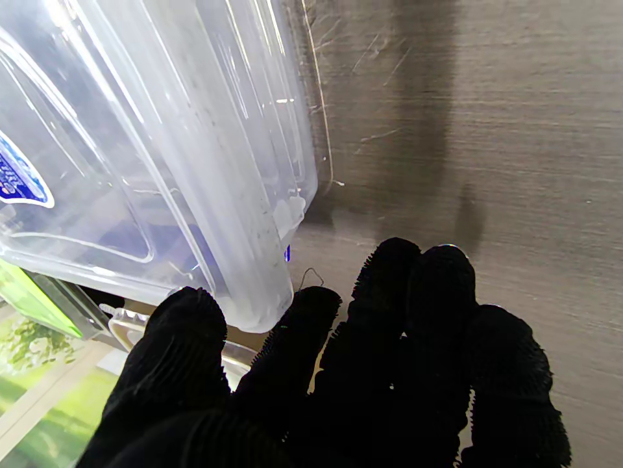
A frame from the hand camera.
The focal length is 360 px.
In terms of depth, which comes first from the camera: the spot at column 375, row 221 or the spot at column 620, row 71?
spot at column 620, row 71
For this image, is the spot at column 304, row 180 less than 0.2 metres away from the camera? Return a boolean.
True
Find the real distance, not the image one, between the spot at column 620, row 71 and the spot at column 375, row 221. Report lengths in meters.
0.094
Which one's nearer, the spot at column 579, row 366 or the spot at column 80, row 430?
spot at column 579, row 366
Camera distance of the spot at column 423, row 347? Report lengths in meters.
0.103
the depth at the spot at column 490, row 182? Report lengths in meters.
0.131
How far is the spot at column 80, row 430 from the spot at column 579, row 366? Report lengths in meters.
0.544
